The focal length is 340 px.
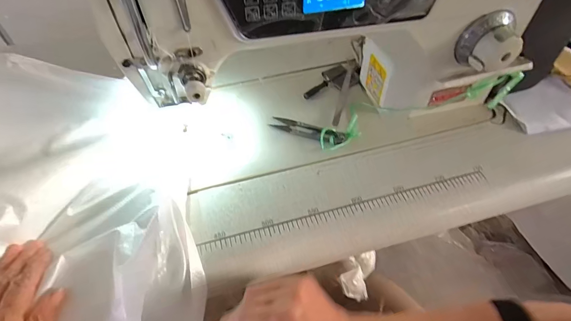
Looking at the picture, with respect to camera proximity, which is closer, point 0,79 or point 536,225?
point 0,79

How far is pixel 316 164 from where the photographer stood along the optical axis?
395mm

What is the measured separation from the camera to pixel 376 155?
0.405 meters

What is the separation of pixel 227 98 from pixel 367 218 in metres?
0.249

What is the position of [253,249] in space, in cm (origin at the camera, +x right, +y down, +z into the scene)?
(-3.1, 8.9, 33.4)

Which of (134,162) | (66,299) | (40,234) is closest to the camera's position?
(66,299)

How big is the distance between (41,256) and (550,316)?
44.8 cm

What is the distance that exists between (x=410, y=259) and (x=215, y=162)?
0.612 meters

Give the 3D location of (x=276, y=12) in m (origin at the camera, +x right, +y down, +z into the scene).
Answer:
(-0.007, -0.127, 0.289)

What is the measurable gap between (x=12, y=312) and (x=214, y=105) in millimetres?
295

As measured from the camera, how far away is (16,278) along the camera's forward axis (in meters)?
0.287

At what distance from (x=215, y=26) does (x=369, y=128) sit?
228mm

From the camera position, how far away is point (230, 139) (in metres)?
0.424

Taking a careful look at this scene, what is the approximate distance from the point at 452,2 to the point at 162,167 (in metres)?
0.350

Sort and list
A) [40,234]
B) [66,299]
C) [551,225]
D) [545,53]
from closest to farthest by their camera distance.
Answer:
[66,299], [40,234], [545,53], [551,225]

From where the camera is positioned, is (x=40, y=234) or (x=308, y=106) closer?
(x=40, y=234)

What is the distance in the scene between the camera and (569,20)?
1.287ft

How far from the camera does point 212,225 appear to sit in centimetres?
34.7

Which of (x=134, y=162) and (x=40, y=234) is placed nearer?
(x=40, y=234)

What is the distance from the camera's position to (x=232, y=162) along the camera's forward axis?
0.405 meters

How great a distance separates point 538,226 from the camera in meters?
0.646

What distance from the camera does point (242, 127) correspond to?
1.422 ft

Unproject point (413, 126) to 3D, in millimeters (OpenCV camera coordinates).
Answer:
(163, -43, 428)
